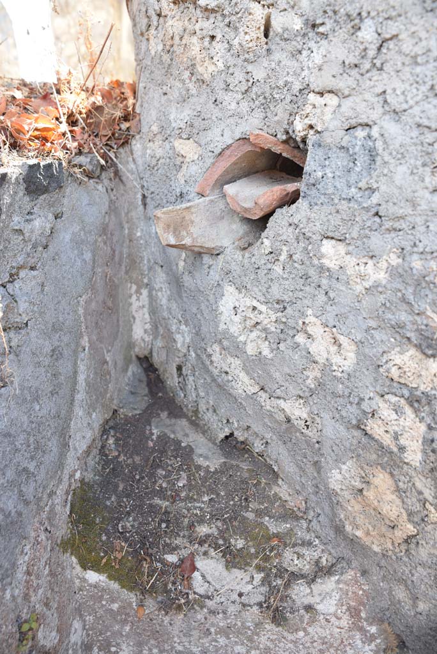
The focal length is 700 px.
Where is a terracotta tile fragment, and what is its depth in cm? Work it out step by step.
Location: (203, 225)
Endpoints: (155, 224), (260, 228)
Apparent size = sqrt((260 - 155)^2 + (228 - 224)^2) = 105 px
Physical size ≈ 17.0 cm
Distance = focal length * physical size / apparent size = 700 * 17.0 / 105 = 113.3 cm
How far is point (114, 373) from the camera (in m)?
1.35
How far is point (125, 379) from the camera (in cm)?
137.9
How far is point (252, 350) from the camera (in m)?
1.14
